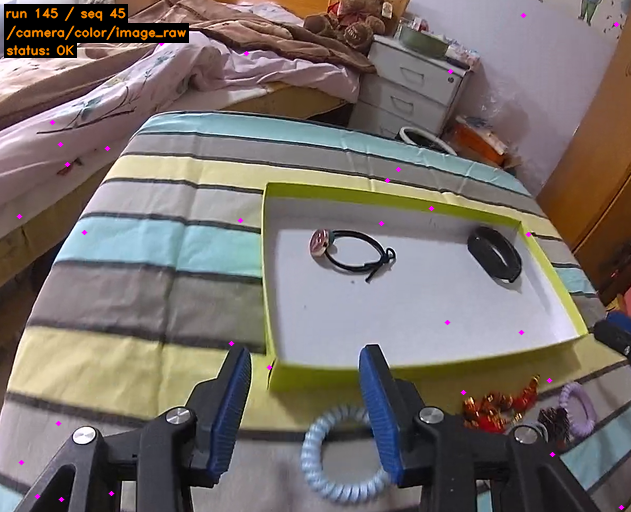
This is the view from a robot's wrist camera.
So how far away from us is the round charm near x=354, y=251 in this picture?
Approximately 25.7 centimeters.

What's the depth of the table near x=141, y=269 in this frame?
19.4 centimeters from the camera.

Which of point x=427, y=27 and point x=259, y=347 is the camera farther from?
Point x=427, y=27 is further.

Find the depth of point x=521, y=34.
Roughly 107.9 centimeters from the viewpoint.

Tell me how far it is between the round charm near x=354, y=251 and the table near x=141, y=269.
About 15.9 centimeters.

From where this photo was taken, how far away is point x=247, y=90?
The depth is 81.3 centimeters.

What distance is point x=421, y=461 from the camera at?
Approximately 6.2 centimeters.

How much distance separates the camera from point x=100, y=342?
Estimated at 15.1 centimeters.

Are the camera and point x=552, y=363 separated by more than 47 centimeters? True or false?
false

